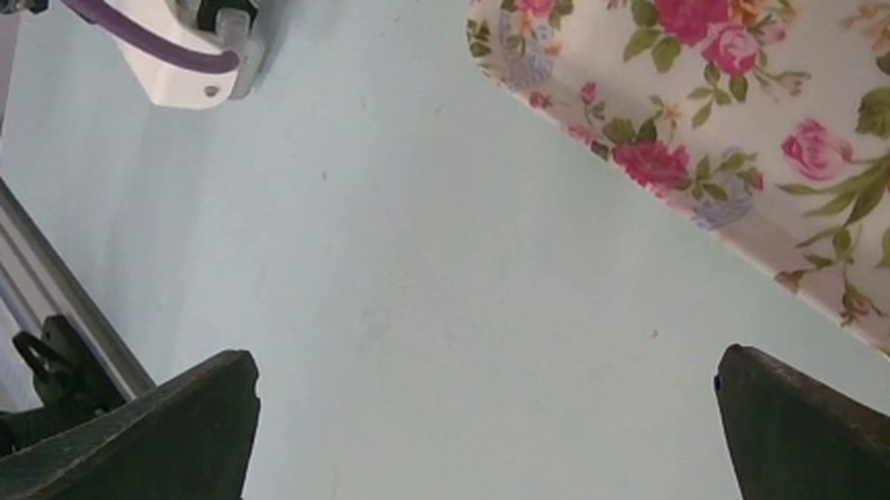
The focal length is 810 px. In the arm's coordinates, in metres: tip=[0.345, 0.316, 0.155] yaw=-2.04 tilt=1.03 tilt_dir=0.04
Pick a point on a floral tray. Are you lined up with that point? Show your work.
Floral tray: at (845, 35)
Going straight down, the gripper lands at: (759, 309)
Gap right in the image ≈ 0.027 m
Gap up in the image ≈ 0.081 m
Image right, in the arm's axes = (cos(yaw), sin(yaw)) = (cos(-2.04), sin(-2.04)) = (-0.452, -0.892)
Image up, in the arm's axes = (-sin(yaw), cos(yaw)) = (0.892, -0.452)
Move = gap right * image right + gap up * image up = 0.027 * (-0.452, -0.892) + 0.081 * (0.892, -0.452) = (0.060, -0.061) m
Target = tip + move = (0.345, 0.316) + (0.060, -0.061) = (0.405, 0.255) m
Length of the move = sqrt(0.060^2 + (-0.061)^2) = 0.086 m
Lined up (within 0.02 m)? 0.086 >= 0.02, so no
